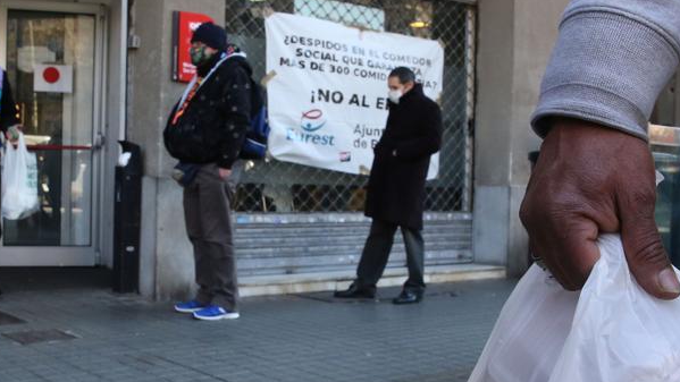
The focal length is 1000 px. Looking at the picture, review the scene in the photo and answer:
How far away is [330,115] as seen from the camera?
9.63m

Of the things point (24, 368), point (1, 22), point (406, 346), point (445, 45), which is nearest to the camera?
point (24, 368)

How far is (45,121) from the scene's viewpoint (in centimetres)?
949

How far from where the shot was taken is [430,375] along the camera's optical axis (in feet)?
18.0

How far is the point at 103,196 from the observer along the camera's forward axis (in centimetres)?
934

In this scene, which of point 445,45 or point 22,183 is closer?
point 22,183

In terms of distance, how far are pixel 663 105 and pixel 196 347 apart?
10.8m

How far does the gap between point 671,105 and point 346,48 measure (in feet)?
22.6

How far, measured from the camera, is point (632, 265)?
1417 millimetres

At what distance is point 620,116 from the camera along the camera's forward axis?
1403 millimetres

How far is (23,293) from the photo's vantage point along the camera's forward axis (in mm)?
7719

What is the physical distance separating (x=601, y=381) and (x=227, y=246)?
5633 millimetres

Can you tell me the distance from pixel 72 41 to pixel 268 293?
3.16m

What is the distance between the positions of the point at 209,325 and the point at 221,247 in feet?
1.85

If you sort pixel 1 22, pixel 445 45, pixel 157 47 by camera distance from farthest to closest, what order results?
pixel 445 45, pixel 1 22, pixel 157 47

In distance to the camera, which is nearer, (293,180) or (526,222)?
(526,222)

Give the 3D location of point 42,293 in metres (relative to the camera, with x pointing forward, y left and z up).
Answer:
(7.75, 2.35, -0.80)

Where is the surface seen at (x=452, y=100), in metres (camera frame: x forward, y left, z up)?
(11.03, -1.22, 0.98)

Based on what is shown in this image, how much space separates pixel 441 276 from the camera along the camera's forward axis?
1004cm

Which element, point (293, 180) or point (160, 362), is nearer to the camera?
point (160, 362)

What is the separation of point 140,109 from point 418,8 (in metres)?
3.79

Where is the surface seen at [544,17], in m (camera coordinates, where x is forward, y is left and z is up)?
(10.93, -2.17, 1.85)

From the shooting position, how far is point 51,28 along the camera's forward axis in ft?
30.9
